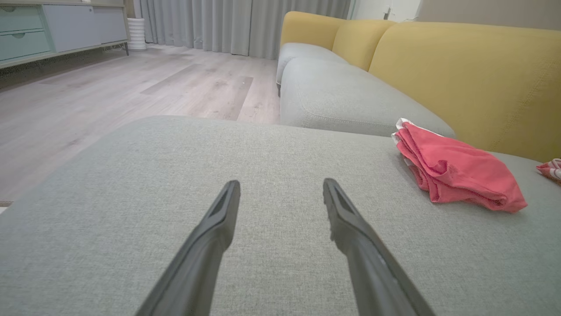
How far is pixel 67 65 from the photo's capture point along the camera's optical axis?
6.042 feet

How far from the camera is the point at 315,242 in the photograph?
0.694ft

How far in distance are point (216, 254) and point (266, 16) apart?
3.87 m

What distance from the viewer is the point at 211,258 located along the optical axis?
0.07 metres

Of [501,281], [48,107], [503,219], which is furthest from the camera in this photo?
[48,107]

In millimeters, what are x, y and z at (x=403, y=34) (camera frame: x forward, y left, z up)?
(1177, -694, 751)

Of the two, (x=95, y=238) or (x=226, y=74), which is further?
(x=226, y=74)

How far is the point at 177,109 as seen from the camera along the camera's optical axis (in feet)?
4.41

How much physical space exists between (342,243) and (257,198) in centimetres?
17.6

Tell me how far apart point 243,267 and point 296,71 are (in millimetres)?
1120

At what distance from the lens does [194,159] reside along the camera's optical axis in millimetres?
302

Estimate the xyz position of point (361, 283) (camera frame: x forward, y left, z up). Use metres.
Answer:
(0.066, -0.025, -0.036)

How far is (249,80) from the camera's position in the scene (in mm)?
2168

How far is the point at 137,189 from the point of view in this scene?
244 millimetres

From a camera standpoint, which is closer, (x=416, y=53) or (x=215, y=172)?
(x=215, y=172)

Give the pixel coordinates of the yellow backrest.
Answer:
(460, 74)

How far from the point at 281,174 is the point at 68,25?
2420mm

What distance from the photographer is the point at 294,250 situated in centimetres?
20.2
